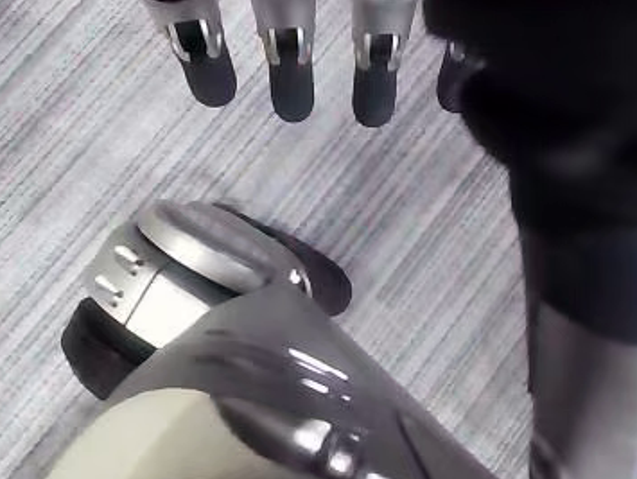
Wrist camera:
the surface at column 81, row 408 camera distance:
55.6 cm.
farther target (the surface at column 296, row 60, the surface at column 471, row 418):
The surface at column 471, row 418.
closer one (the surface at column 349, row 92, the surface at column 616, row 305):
The surface at column 616, row 305.
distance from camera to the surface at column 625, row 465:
8.7 cm.
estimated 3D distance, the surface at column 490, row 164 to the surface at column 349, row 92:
18.0 cm.
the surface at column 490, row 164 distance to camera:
60.9 cm.
